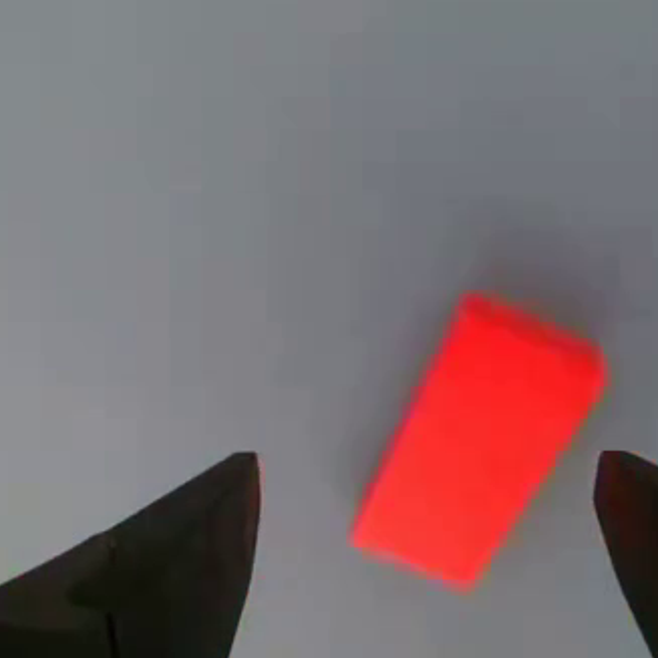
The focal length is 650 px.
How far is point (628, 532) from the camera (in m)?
0.10
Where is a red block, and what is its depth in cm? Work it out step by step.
Pixel: (512, 385)
Edges: (409, 413), (543, 478)
Size in pixels = sqrt((543 - 409)^2 + (478 - 413)^2) = 149 px
Physical size ≈ 3.1 cm
Depth = focal length * physical size / size in pixels = 650 * 3.1 / 149 = 13.5 cm
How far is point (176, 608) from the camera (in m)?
0.07
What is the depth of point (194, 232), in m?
0.14
